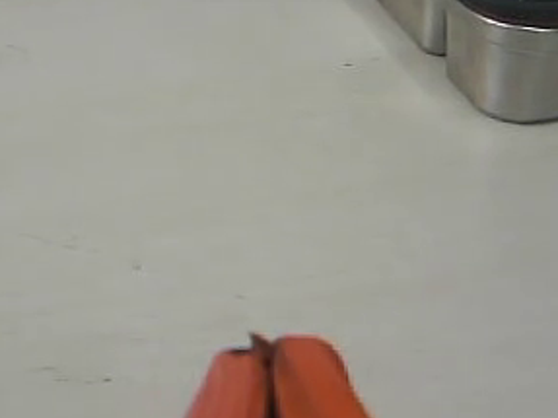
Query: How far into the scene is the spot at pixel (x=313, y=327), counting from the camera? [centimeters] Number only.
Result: 38.4
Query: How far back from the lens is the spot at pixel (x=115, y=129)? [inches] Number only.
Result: 19.8
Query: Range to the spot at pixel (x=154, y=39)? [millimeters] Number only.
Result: 589
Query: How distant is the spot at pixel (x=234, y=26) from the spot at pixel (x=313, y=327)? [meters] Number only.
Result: 0.277
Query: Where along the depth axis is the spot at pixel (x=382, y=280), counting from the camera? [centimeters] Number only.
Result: 40.7
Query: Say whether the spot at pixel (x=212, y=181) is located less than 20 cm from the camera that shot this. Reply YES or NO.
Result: NO
